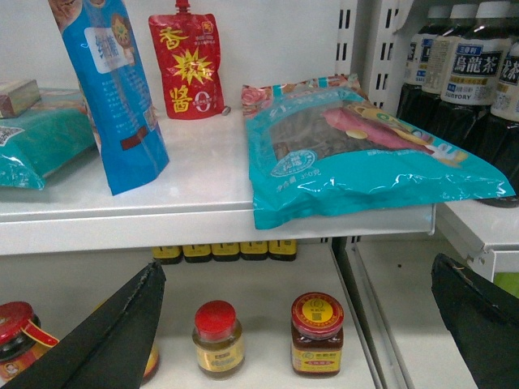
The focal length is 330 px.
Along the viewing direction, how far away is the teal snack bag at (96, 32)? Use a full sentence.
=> The depth at the teal snack bag at (96, 32) is 25.6 centimeters.
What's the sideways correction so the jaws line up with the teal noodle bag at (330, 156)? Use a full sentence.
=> I need to move sideways to line up with the teal noodle bag at (330, 156), and the move is 4.8 centimeters to the right.
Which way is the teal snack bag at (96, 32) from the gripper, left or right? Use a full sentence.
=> Relative to the end effector, the teal snack bag at (96, 32) falls on the left.
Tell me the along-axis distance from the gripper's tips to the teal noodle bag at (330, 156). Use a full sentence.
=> Looking down the gripper's axis, the fingertips are behind the teal noodle bag at (330, 156) by 18.6 centimeters.
